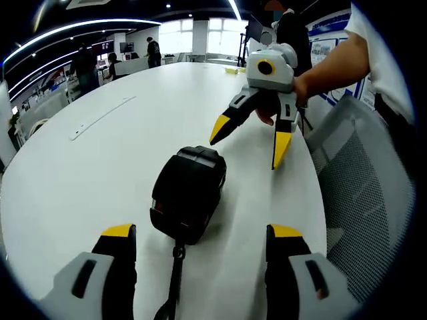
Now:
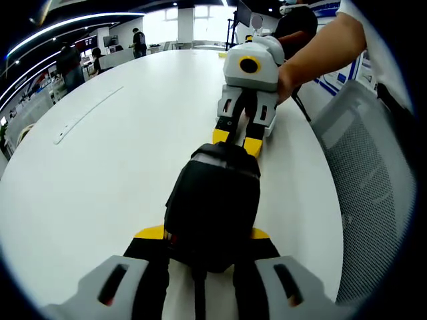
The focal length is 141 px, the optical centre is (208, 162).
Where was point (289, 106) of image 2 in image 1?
hidden
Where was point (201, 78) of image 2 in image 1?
[209, 92]
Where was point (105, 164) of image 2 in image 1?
[117, 159]
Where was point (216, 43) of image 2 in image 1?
[229, 57]
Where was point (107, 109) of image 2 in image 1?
[122, 114]
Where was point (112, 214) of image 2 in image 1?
[118, 199]
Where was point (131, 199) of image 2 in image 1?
[137, 188]
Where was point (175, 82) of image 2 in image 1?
[185, 94]
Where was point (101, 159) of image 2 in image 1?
[114, 155]
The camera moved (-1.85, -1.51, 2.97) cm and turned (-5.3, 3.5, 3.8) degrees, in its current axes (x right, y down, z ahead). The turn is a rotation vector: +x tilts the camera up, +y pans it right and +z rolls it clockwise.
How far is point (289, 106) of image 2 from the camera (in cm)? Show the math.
Same point in image 1: hidden, so can't triangulate
Depth by eye ≈ 32.8 cm
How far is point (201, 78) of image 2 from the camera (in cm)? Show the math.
Same point in image 1: (209, 92)
Lens distortion: too large to triangulate
Depth by eye ≈ 40.8 cm
